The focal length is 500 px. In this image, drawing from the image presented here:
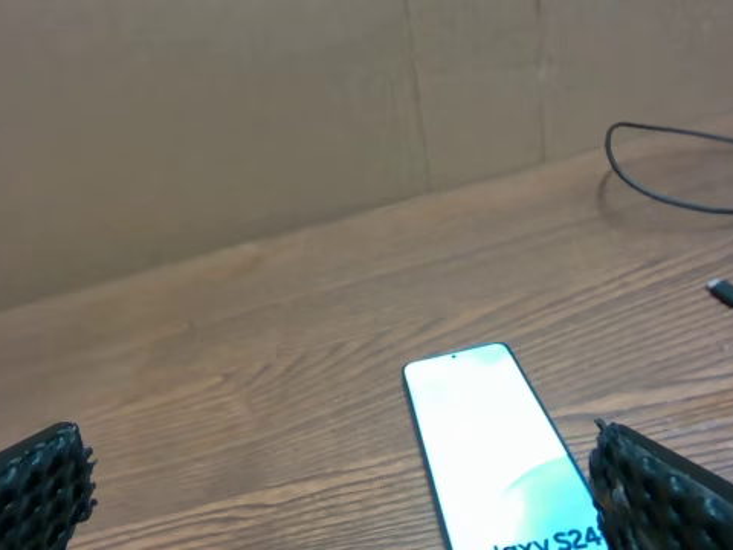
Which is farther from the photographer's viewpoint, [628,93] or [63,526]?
[628,93]

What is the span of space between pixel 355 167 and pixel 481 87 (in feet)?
0.566

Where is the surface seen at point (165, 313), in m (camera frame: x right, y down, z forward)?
(-0.211, 0.041, 0.506)

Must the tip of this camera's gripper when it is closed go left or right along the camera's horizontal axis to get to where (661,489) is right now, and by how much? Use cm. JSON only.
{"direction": "right", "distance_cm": 5.2}

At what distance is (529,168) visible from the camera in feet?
2.075

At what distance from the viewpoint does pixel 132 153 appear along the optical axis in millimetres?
572

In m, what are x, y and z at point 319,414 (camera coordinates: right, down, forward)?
(-0.033, 0.096, 0.340)

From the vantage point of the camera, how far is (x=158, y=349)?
45.1 cm

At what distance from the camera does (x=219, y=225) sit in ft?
2.061

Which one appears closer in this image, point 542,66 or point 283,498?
point 283,498

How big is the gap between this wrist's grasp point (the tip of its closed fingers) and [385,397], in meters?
0.254

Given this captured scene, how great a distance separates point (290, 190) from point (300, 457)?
1.250 ft

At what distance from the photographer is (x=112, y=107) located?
0.545 m

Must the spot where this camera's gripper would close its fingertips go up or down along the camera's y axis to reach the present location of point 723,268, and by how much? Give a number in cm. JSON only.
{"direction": "up", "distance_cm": 3.9}

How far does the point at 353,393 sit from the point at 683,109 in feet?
1.871

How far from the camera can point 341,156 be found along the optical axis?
605 millimetres

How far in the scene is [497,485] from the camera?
26.2cm

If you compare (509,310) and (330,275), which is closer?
(509,310)

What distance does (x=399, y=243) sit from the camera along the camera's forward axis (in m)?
0.535

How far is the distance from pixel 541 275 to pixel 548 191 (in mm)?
172

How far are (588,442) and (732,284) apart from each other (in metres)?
0.173

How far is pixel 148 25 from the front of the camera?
510 mm

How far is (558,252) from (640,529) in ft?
1.316

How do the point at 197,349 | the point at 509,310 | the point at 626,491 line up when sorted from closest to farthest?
1. the point at 626,491
2. the point at 509,310
3. the point at 197,349

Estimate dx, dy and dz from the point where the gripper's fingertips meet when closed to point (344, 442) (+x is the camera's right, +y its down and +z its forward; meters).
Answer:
(-0.006, 0.073, 0.222)

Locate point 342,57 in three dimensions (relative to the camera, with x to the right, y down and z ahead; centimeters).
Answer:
(-2.7, -24.2, 55.2)

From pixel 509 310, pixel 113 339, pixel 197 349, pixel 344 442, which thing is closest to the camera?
pixel 344 442
